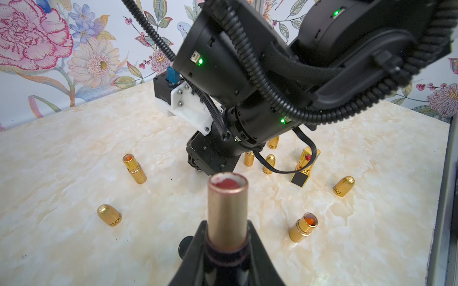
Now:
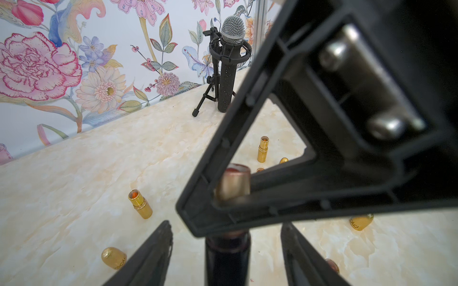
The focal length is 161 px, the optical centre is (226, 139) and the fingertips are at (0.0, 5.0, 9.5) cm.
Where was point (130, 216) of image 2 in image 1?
[125, 181]
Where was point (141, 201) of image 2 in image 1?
[135, 165]
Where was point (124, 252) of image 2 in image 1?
[119, 211]
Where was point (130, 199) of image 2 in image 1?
[124, 162]
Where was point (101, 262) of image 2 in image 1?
[97, 218]
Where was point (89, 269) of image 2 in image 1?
[86, 226]
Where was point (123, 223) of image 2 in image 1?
[118, 187]
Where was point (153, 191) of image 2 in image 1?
[148, 160]
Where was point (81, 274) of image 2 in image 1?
[79, 230]
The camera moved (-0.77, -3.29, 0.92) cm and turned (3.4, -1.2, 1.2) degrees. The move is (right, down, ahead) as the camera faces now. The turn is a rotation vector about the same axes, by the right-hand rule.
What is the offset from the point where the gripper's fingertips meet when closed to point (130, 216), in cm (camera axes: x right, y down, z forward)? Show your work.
Match in image 1: (125, 181)
Lens distortion: small, but non-square pixels can throw off triangulation
Depth ≈ 27.9 cm
Right of the camera ≈ -16.8 cm
Down from the camera ≈ 12.6 cm
From the fingertips = (right, down, depth) − fingertips = (-16.8, 12.6, 27.9) − (0.0, 5.0, 9.5) = (-16.8, 7.6, 18.4) cm
Would closing now pinch that exact spot? no
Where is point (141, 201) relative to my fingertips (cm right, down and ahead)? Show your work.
Match in image 1: (135, 165)
Lens distortion: small, but non-square pixels can throw off triangulation
Depth ≈ 25.2 cm
Right of the camera ≈ -13.4 cm
Down from the camera ≈ 9.1 cm
From the fingertips = (right, down, depth) − fingertips = (-13.4, 9.1, 25.2) − (0.0, 5.0, 9.5) = (-13.4, 4.1, 15.7) cm
Would closing now pinch that exact spot? no
